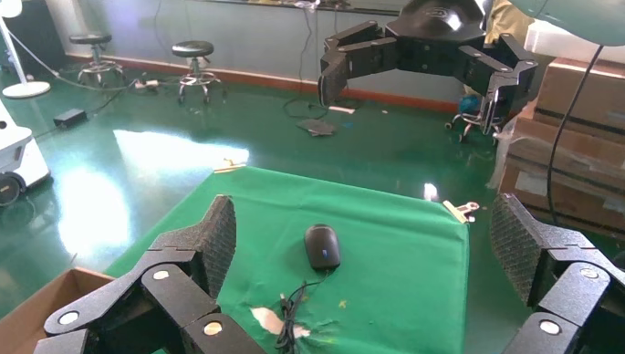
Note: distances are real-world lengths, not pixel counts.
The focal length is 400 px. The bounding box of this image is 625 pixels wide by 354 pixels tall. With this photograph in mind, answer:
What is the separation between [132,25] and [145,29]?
5.70 inches

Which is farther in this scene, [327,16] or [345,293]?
[327,16]

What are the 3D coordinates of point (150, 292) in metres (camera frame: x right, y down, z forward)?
(-0.040, 0.029, 0.100)

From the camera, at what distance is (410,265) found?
0.701m

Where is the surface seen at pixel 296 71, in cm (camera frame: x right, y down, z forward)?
(-14.9, -99.3, 378.5)

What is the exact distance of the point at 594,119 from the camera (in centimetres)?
176.8

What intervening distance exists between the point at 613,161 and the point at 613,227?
36.6 cm

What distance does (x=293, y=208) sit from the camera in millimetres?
842

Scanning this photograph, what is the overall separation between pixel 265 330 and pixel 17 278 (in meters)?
1.672

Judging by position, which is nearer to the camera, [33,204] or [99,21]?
[33,204]

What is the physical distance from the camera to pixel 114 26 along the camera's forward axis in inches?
166.81

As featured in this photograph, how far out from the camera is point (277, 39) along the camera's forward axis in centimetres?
369.2

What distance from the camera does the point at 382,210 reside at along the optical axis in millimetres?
834

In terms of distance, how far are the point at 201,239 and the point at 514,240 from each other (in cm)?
10.4

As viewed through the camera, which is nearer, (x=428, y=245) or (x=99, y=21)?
(x=428, y=245)

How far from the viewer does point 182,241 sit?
125 millimetres

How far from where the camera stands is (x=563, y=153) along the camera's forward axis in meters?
1.901

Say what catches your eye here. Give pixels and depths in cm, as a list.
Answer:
- black mouse (322, 246): 70.9 cm
